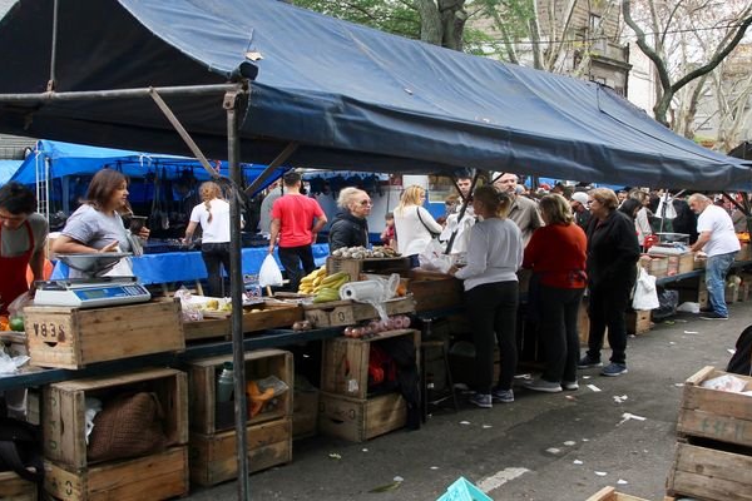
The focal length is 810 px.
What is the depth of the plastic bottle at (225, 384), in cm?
518.8
